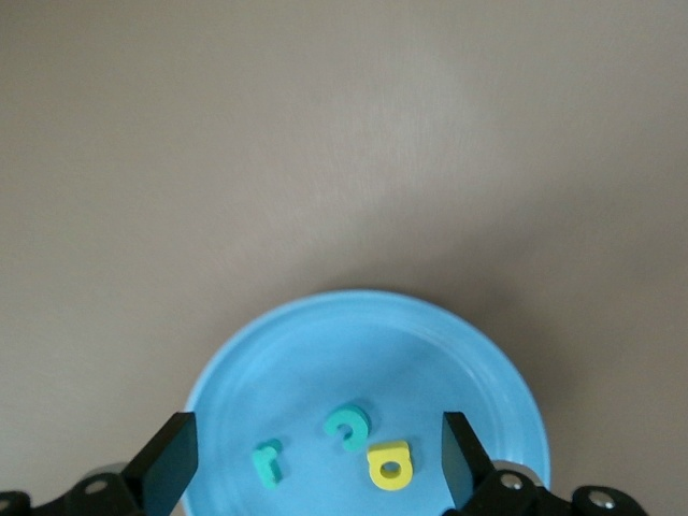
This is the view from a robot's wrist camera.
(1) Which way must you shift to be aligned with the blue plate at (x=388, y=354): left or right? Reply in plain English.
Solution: For the blue plate, it's right.
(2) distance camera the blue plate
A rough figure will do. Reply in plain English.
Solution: Looks like 9 inches.
